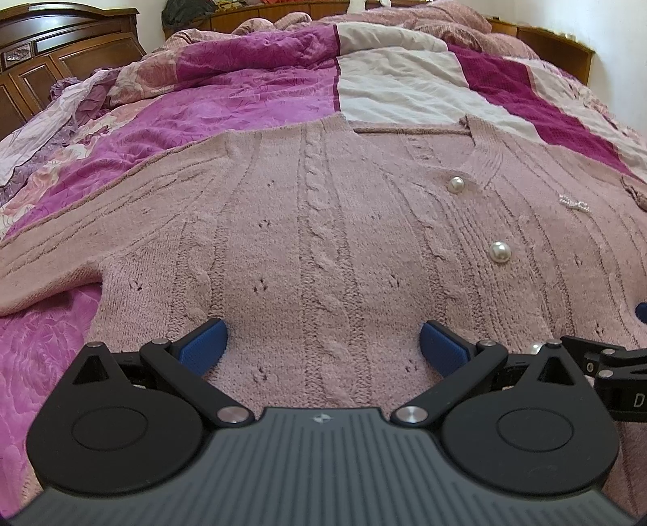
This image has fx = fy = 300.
Q: How far does the point at (204,306) lie from the point of view of this shot?
(a) 14.6cm
(b) 28.3cm
(c) 7.5cm
(d) 54.8cm
A: (a)
Q: Which of these is closer to the viewer: the point at (363,235) or the point at (493,344)?
(a) the point at (363,235)
(b) the point at (493,344)
A: (b)
Q: How much distance lies between the point at (512,103) and the point at (204,306), point to point?
(a) 13.1cm
(b) 21.7cm
(c) 59.6cm
(d) 36.0cm
A: (c)
Q: What depth would a depth sensor at the camera report for the point at (375,268)?
(a) 4.3cm
(b) 2.2cm
(c) 8.3cm
(d) 16.1cm
A: (d)
Q: The point at (459,388) — depth?
(a) 4.1cm
(b) 6.6cm
(c) 1.6cm
(d) 2.6cm
A: (b)
Q: how far between the point at (459,388) and the point at (493,344)
(a) 3.1cm
(b) 5.1cm
A: (a)
